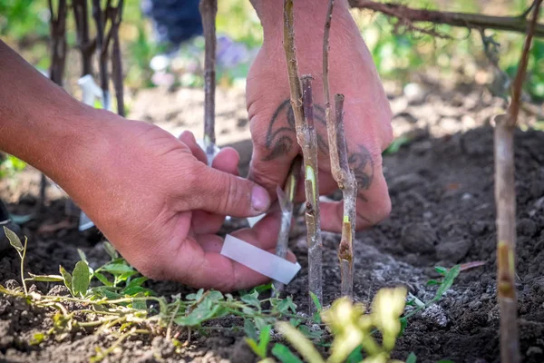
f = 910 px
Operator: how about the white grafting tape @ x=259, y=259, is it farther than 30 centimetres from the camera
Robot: Yes.
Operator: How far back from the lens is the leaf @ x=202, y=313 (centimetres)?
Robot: 65.0 centimetres.
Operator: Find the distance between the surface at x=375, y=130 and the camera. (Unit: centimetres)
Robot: 78.7 centimetres.
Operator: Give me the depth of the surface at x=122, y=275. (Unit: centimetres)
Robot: 80.2 centimetres.
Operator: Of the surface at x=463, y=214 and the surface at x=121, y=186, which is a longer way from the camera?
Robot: The surface at x=463, y=214.
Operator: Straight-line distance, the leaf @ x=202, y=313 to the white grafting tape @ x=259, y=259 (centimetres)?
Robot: 16.1 centimetres.
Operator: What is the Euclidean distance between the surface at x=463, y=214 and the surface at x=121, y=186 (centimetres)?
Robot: 40.6 centimetres.
